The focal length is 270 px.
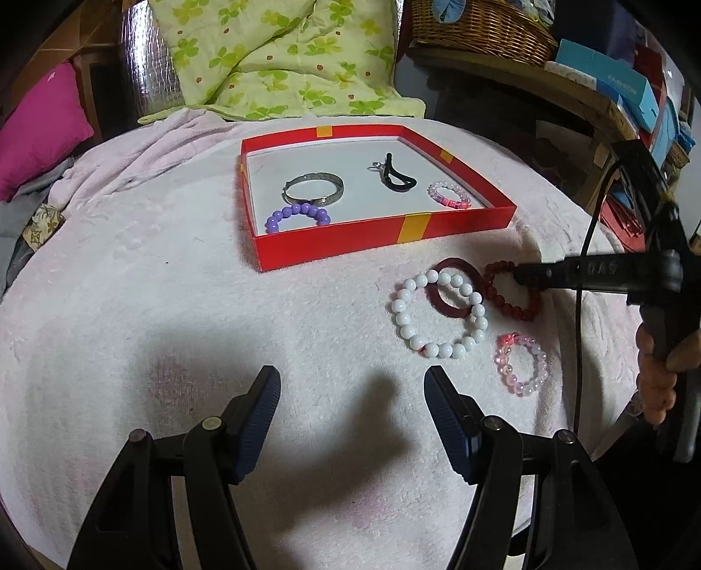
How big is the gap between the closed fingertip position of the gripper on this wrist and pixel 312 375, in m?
0.030

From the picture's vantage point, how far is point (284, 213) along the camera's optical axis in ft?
0.744

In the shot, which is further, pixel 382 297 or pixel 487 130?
pixel 487 130

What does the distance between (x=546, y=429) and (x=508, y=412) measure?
0.124 feet

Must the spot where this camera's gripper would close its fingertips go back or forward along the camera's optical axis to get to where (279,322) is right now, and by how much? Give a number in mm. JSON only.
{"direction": "forward", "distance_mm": 40}

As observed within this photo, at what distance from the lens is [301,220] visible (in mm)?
228

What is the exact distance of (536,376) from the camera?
15.1 centimetres

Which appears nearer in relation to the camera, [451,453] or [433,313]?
[451,453]

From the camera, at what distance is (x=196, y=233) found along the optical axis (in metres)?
0.228

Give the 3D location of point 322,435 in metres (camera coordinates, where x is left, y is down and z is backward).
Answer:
(0.015, 0.071, -0.130)

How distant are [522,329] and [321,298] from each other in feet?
0.503

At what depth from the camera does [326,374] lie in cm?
15.1

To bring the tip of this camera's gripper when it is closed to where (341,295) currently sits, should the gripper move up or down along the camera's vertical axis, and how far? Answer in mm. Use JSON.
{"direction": "up", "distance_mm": 39}

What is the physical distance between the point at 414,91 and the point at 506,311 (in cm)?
109.7

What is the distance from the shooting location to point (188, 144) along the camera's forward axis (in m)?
0.393

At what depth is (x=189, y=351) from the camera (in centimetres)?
15.2

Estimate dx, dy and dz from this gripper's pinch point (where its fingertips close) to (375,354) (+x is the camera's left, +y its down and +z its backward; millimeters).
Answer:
(-16, -3, -29)

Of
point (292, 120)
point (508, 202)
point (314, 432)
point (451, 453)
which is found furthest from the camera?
point (292, 120)

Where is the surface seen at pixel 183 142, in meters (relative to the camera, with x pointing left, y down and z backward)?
(0.325, -0.309, -0.383)

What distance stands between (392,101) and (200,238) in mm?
655

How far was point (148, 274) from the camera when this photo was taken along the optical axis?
19.1 cm

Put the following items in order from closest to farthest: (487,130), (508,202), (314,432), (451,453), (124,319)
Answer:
(451,453)
(314,432)
(124,319)
(508,202)
(487,130)

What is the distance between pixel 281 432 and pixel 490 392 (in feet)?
0.418

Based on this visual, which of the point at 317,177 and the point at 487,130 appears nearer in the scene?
the point at 317,177

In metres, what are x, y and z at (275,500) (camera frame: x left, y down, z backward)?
(0.038, 0.102, -0.106)

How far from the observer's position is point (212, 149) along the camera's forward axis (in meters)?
0.407

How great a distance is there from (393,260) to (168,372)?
7.25 inches
